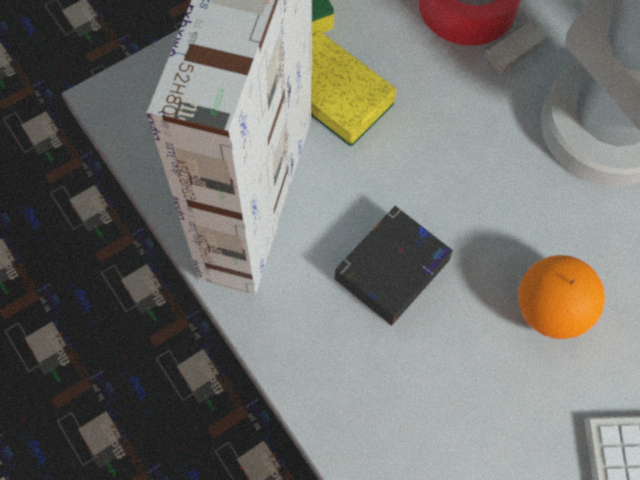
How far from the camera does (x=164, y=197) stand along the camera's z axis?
94.1cm

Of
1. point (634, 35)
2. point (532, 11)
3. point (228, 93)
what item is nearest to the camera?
point (228, 93)

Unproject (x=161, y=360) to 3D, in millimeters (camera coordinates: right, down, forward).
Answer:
(-272, 207, 1583)

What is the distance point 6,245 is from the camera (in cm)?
166.3

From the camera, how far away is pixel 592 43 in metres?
0.833

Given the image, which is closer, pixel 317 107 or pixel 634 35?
pixel 634 35

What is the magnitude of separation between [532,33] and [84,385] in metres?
0.967

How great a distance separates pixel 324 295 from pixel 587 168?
0.295 m

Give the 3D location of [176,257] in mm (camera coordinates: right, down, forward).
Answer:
(-142, 17, 916)

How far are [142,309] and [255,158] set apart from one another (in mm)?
954

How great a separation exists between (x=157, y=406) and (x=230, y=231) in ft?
2.825

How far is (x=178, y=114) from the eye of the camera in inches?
24.01

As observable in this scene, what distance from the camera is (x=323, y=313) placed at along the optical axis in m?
0.894

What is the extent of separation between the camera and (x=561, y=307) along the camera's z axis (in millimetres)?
828

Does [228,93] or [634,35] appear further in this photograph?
[634,35]

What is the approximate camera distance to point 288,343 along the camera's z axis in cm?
88.2

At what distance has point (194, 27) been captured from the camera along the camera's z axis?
2.089 feet

